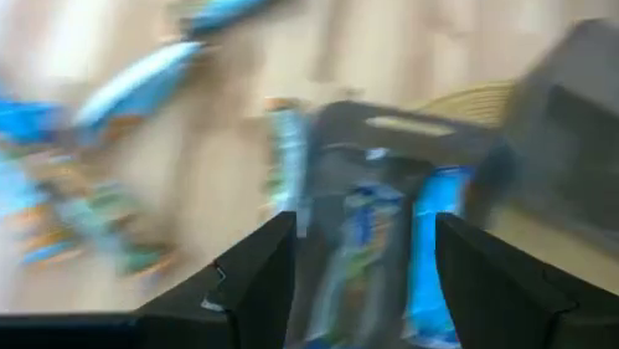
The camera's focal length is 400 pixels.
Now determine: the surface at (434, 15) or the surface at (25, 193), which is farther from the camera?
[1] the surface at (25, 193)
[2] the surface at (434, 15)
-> 2
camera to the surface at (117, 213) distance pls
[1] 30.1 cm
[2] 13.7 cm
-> 1
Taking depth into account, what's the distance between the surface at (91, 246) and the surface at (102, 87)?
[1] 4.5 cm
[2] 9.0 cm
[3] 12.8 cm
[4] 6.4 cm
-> 3
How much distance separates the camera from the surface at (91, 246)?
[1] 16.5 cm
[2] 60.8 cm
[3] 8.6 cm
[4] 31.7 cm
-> 4
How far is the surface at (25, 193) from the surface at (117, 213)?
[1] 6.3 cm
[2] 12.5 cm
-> 1
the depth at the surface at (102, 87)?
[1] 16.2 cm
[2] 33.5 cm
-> 2
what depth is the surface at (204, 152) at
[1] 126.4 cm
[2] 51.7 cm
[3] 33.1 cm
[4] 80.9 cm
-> 3
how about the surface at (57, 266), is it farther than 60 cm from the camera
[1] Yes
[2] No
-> 2
